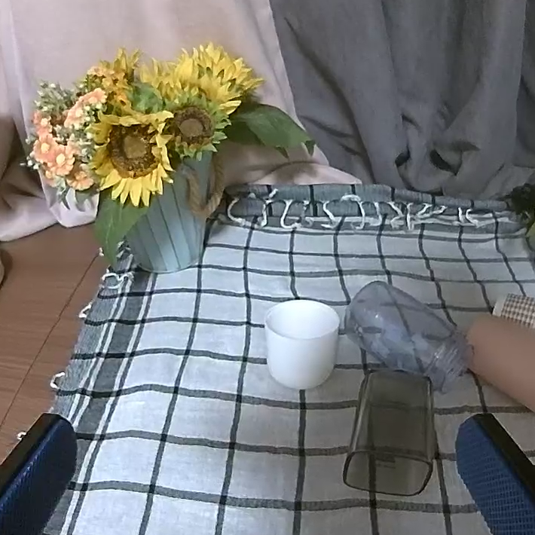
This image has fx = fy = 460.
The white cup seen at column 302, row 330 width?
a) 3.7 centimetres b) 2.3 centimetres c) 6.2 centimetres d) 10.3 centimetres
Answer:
c
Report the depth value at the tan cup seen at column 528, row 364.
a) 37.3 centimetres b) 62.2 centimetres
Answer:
a
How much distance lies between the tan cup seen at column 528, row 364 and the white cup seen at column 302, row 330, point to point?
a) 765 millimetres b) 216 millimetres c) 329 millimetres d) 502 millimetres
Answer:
b
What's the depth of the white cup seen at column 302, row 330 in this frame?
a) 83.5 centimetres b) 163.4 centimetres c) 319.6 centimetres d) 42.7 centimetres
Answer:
d
